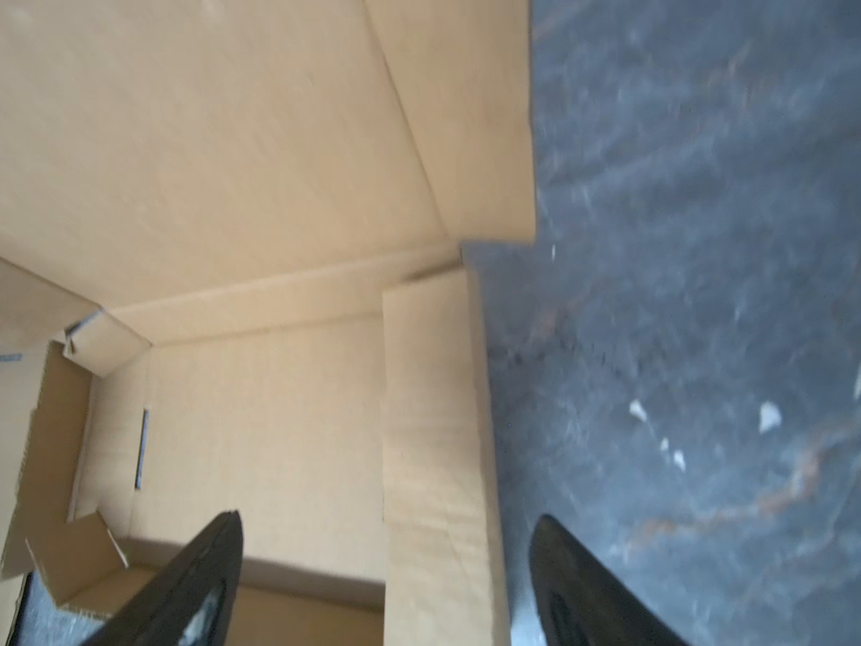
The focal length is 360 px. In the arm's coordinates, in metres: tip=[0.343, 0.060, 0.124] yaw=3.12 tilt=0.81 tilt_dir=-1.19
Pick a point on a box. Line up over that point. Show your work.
Box: pixel (216, 180)
Going straight down, the gripper lands at: (439, 492)
Gap right in the image ≈ -0.063 m
Gap up in the image ≈ 0.110 m
Image right, in the arm's axes = (cos(yaw), sin(yaw)) = (cos(3.12), sin(3.12)) = (-1.000, 0.022)
Image up, in the arm's axes = (-sin(yaw), cos(yaw)) = (-0.022, -1.000)
Move = gap right × image right + gap up × image up = -0.063 × (-1.000, 0.022) + 0.110 × (-0.022, -1.000) = (0.061, -0.111) m
Goal = tip + move = (0.343, 0.060) + (0.061, -0.111) = (0.404, -0.051) m
Length of the move = √(0.061² + (-0.111)²) = 0.127 m
Lined up to begin with (within 0.02 m)? 0.127 ≥ 0.02, so no
